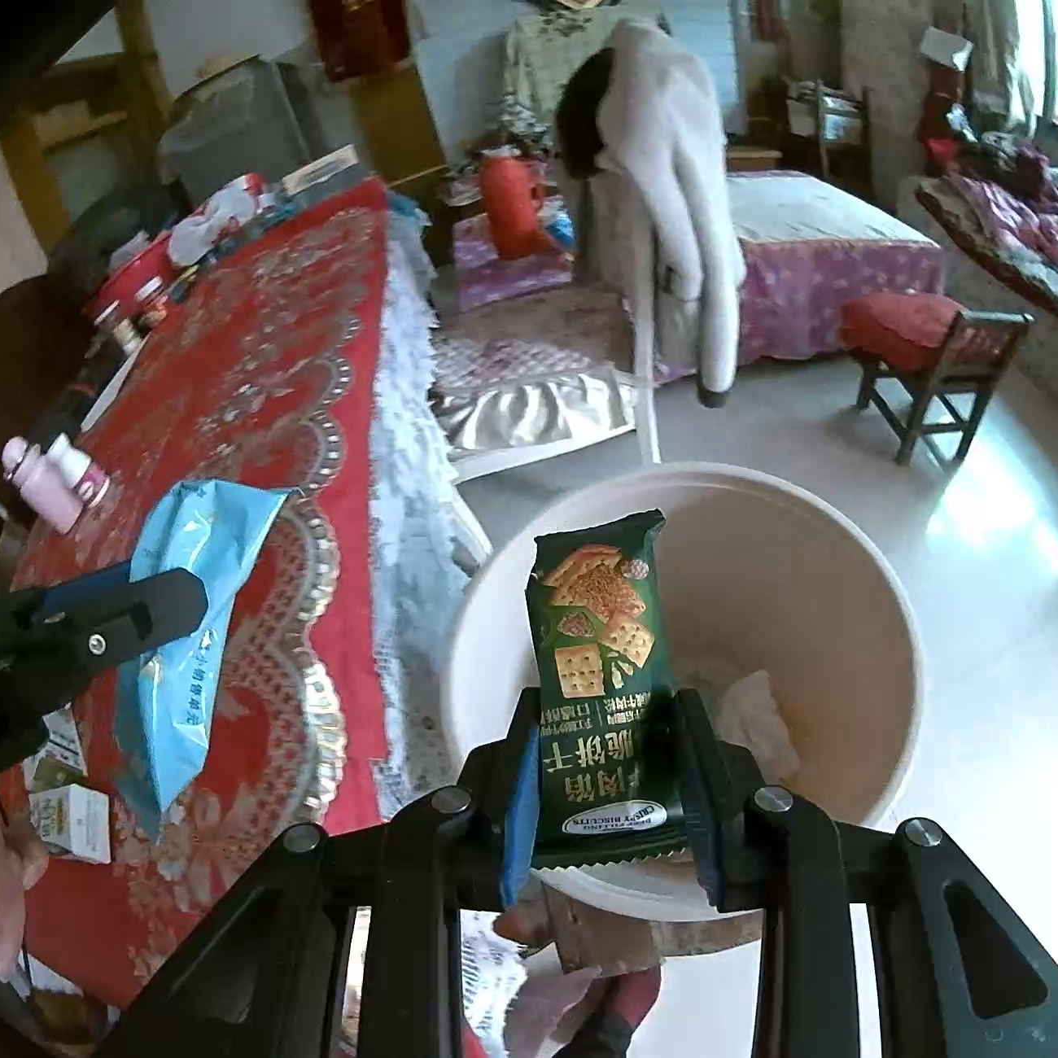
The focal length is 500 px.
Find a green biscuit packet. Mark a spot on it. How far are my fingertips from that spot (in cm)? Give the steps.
Where the fingertips would meet: pixel (602, 717), depth ≈ 12.9 cm
Green biscuit packet: pixel (611, 802), depth ≈ 9.9 cm
Forward = object depth - fingertip depth = 9.9 - 12.9 = -3.0 cm
Right of the fingertips ≈ 0.2 cm
Down from the fingertips ≈ 1.1 cm
Total distance = sqrt(forward^2 + right^2 + down^2) = sqrt((-3.0)^2 + 0.2^2 + 1.1^2) = 3.2 cm
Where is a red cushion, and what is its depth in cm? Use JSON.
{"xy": [901, 328], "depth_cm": 91.6}
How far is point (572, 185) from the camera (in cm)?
78.9
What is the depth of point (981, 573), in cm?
97.2
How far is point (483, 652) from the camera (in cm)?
29.3
